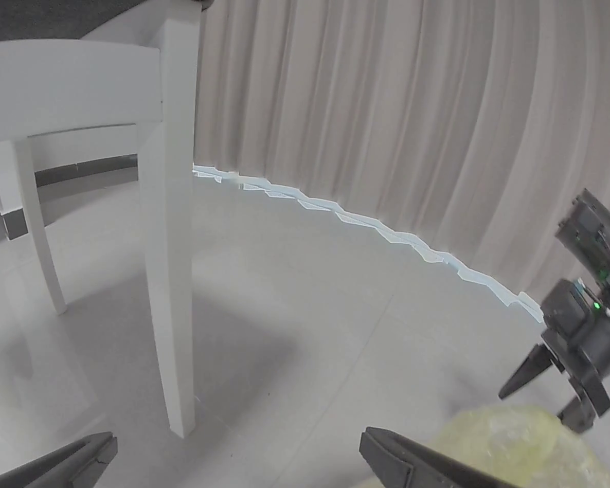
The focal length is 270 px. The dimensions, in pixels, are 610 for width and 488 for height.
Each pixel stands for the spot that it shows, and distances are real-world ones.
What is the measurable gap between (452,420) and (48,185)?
1990 millimetres

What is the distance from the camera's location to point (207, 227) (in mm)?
887

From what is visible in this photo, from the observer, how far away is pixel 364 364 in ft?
1.578

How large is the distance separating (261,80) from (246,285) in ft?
4.119

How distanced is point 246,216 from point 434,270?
755mm

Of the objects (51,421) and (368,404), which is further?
(368,404)

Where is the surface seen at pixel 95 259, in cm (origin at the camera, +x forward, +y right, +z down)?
(56.9, -54.6, 1.7)

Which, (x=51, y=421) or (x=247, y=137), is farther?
(x=247, y=137)

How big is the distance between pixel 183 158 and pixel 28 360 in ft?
1.530

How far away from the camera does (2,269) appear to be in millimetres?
426

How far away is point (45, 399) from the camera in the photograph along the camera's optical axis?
8.72 inches

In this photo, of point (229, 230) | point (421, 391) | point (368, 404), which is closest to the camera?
point (368, 404)

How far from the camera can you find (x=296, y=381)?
40.3 centimetres

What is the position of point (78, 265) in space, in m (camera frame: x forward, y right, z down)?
(0.530, -0.578, 0.027)

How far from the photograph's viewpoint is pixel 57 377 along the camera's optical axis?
261 mm

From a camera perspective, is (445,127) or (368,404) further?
(445,127)

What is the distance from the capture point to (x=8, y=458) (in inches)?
4.85

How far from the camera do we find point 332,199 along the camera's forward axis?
141.0cm

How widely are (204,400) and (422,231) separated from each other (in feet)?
3.858

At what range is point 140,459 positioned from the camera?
0.698ft

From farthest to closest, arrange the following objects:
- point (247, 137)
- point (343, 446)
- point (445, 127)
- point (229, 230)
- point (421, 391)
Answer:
1. point (247, 137)
2. point (445, 127)
3. point (229, 230)
4. point (421, 391)
5. point (343, 446)

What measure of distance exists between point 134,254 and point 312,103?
112.1 cm

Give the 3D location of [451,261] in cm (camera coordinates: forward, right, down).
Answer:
(116.6, 65.2, 5.4)
